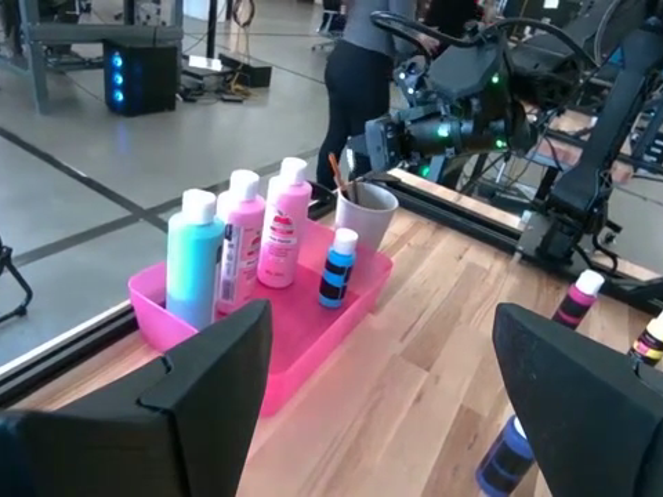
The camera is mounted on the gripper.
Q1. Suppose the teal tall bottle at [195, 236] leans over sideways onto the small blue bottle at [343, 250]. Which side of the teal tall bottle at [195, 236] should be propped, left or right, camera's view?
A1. right

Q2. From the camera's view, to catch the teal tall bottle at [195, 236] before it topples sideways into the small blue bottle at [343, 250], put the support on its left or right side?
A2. right

